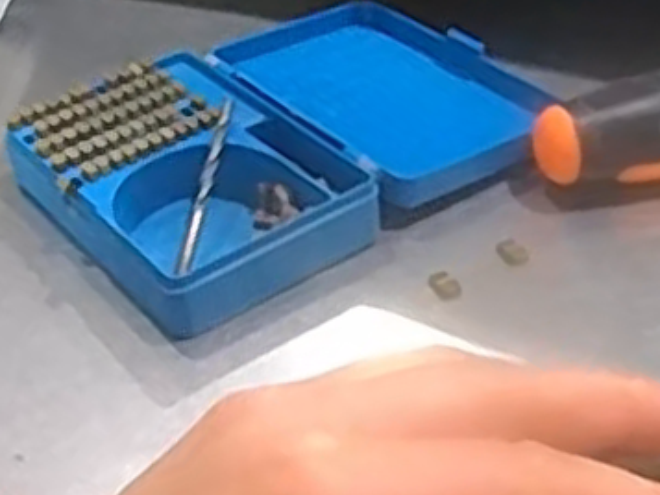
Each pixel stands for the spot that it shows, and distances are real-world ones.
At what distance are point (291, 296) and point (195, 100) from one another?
0.08 meters

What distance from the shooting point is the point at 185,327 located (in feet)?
1.05

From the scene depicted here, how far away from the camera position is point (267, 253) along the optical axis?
1.066 ft

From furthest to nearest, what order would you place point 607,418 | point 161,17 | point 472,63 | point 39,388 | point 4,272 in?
1. point 161,17
2. point 472,63
3. point 4,272
4. point 39,388
5. point 607,418

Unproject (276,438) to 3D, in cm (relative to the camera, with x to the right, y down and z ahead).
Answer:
(-1.0, 3.4, 21.8)

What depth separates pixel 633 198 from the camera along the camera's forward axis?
0.37 m

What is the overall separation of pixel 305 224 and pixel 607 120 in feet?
0.31

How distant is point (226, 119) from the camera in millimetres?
367

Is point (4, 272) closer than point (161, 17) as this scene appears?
Yes

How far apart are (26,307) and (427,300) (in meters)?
0.11

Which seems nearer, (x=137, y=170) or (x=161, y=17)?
(x=137, y=170)

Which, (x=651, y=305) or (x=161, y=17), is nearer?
(x=651, y=305)

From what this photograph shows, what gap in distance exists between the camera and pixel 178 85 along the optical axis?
15.09 inches

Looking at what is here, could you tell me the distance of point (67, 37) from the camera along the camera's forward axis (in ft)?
1.57

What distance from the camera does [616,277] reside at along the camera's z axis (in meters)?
0.34

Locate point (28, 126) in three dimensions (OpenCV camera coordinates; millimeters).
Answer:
(-93, -37, 374)

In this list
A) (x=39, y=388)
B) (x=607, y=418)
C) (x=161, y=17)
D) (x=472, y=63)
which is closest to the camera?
(x=607, y=418)

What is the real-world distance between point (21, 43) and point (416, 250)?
0.20 metres

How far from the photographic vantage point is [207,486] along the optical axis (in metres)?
0.22

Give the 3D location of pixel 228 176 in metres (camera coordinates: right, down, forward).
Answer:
(-0.030, -0.021, 0.364)

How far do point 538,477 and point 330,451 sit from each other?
0.128 feet

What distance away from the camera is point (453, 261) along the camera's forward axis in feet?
1.14

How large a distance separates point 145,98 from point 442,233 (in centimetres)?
10.1
